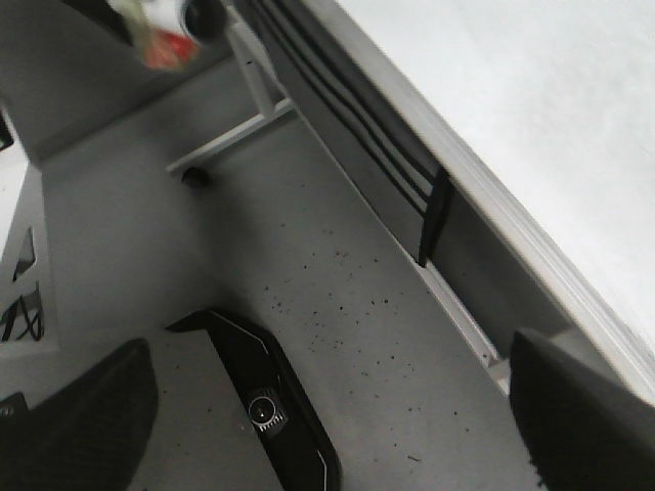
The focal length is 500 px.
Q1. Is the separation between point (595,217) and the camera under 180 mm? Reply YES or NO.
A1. NO.

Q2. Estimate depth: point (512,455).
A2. Somewhere near 985 mm.

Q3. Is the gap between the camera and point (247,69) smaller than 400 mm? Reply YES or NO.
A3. NO.

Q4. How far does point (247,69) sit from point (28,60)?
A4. It's about 494 mm.

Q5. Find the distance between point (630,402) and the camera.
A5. Looks like 83 mm.

